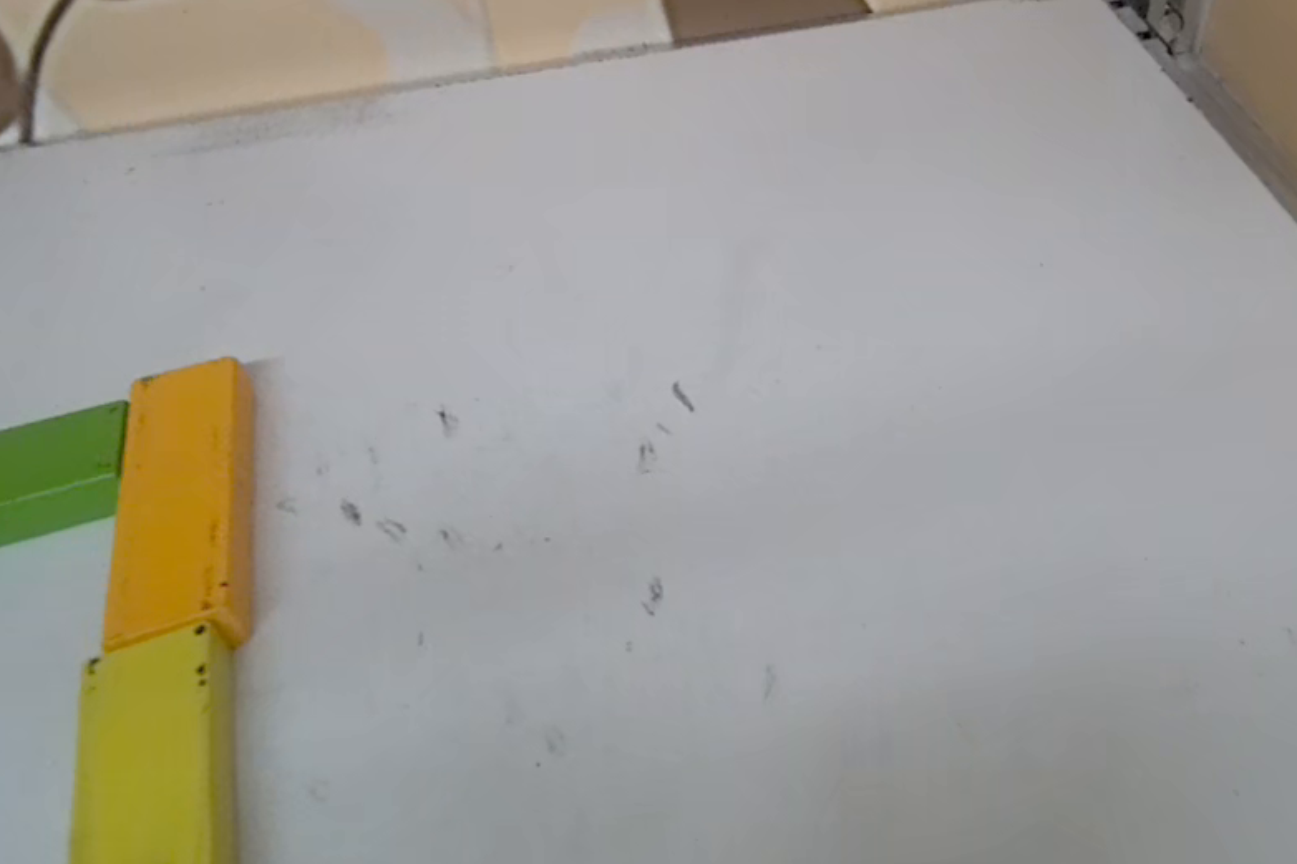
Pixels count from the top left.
Can you estimate how wide the orange block at (184, 533) actually is? [centimeters] No need to be exact.
Approximately 4cm.

